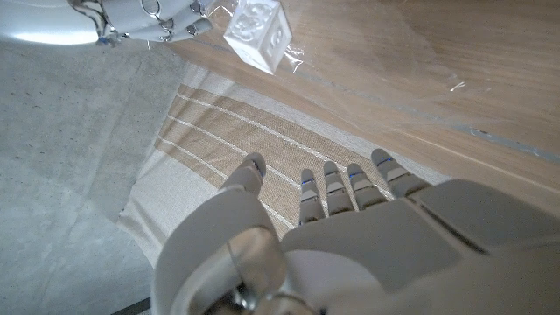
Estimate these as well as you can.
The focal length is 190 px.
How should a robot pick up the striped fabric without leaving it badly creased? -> Pinch it gently near an edge and lift it slowly so it hangs freely.
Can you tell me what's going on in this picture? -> A robotic hand reaches over a striped cloth on a wooden surface, with a small white cube and some clear plastic nearby.
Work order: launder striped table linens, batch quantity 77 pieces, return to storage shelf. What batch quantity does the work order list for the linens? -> 77 pieces
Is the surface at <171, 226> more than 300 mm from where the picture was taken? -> yep
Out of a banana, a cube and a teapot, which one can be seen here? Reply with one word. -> Cube
